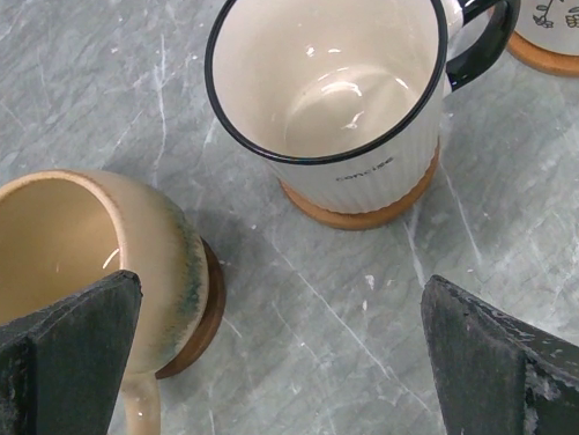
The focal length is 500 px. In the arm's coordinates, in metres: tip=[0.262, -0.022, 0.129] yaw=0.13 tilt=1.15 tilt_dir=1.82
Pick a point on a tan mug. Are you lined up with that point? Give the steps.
Tan mug: at (73, 225)
Where the gripper would land if lowered straight down: (345, 308)
Offset right in the picture ≈ -0.127 m
Offset up in the picture ≈ 0.038 m
Picture right, in the arm's axes = (cos(yaw), sin(yaw)) = (cos(0.13), sin(0.13)) = (0.992, 0.130)
Picture up, in the arm's axes = (-sin(yaw), cos(yaw)) = (-0.130, 0.992)
Move = offset right × picture right + offset up × picture up = -0.127 × (0.992, 0.130) + 0.038 × (-0.130, 0.992) = (-0.131, 0.021) m
Goal = tip + move = (0.262, -0.022) + (-0.131, 0.021) = (0.131, -0.001) m
Length of the move = √((-0.131)² + 0.021²) = 0.133 m
Lined up (within 0.02 m)? 0.133 ≥ 0.02, so no
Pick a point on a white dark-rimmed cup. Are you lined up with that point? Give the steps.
White dark-rimmed cup: at (331, 76)
Where the gripper would land if lowered straight down: (345, 308)
Offset right in the picture ≈ 0.004 m
Offset up in the picture ≈ 0.106 m
Picture right, in the arm's axes = (cos(yaw), sin(yaw)) = (cos(0.13), sin(0.13)) = (0.992, 0.130)
Picture up, in the arm's axes = (-sin(yaw), cos(yaw)) = (-0.130, 0.992)
Move = offset right × picture right + offset up × picture up = 0.004 × (0.992, 0.130) + 0.106 × (-0.130, 0.992) = (-0.010, 0.106) m
Goal = tip + move = (0.262, -0.022) + (-0.010, 0.106) = (0.252, 0.084) m
Length of the move = √((-0.010)² + 0.106²) = 0.106 m
Lined up (within 0.02 m)? 0.106 ≥ 0.02, so no
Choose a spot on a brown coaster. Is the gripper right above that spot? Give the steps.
Brown coaster: at (563, 65)
Where the gripper would land if lowered straight down: (345, 308)
Offset right in the picture ≈ 0.116 m
Offset up in the picture ≈ 0.119 m
Picture right, in the arm's axes = (cos(yaw), sin(yaw)) = (cos(0.13), sin(0.13)) = (0.992, 0.130)
Picture up, in the arm's axes = (-sin(yaw), cos(yaw)) = (-0.130, 0.992)
Move = offset right × picture right + offset up × picture up = 0.116 × (0.992, 0.130) + 0.119 × (-0.130, 0.992) = (0.100, 0.133) m
Goal = tip + move = (0.262, -0.022) + (0.100, 0.133) = (0.362, 0.111) m
Length of the move = √(0.100² + 0.133²) = 0.166 m
Lined up (within 0.02 m)? 0.166 ≥ 0.02, so no
